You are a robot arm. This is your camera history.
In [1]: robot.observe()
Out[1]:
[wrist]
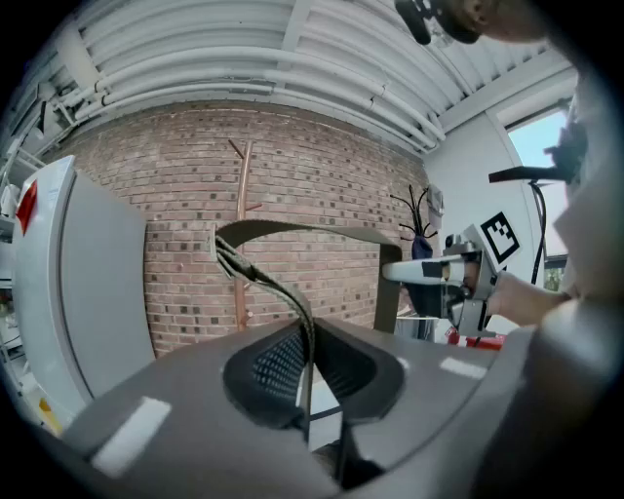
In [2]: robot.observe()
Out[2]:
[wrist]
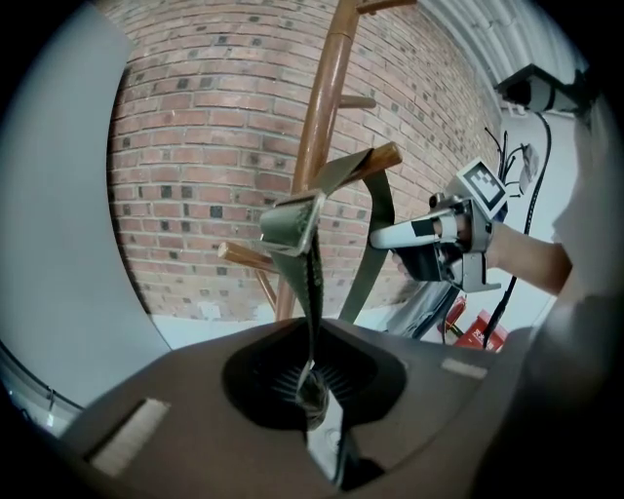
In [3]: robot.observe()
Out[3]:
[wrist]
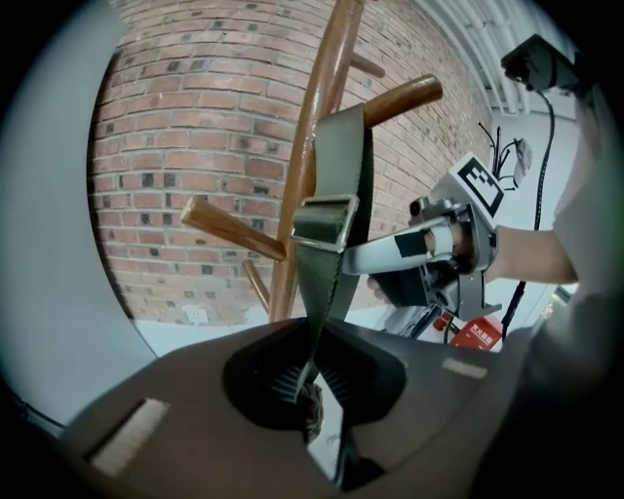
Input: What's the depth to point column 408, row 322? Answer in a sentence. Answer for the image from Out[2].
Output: The camera sees point column 408, row 322 at a depth of 0.794 m.
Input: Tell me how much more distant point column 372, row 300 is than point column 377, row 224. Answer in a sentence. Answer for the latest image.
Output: The difference in camera distance, point column 372, row 300 minus point column 377, row 224, is 0.286 m.
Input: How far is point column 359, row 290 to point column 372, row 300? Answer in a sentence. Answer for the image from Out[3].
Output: A string stretched from point column 359, row 290 to point column 372, row 300 would measure 0.203 m.
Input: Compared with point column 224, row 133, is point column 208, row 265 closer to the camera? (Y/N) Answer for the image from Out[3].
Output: N
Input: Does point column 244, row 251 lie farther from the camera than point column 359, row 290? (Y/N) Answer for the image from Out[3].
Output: N
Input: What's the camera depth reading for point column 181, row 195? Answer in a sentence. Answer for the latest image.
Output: The distance between the lens and point column 181, row 195 is 0.334 m.
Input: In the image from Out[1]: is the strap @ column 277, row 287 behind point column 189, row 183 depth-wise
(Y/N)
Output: N
